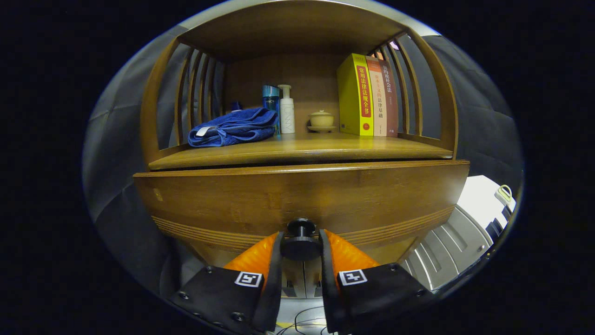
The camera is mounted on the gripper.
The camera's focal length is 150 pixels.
Q1. Find the blue bottle. Give the pixel, then the depth in centimetres.
A1. column 271, row 100, 41.6cm

Q2. Point to a folded blue towel.
A2. column 235, row 127

Q3. Where in the image can you see the saucer?
A3. column 321, row 129

Q4. How far is the white pump bottle from me, looking through this camera?
A4. 44.5cm

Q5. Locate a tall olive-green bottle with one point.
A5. tall olive-green bottle not found

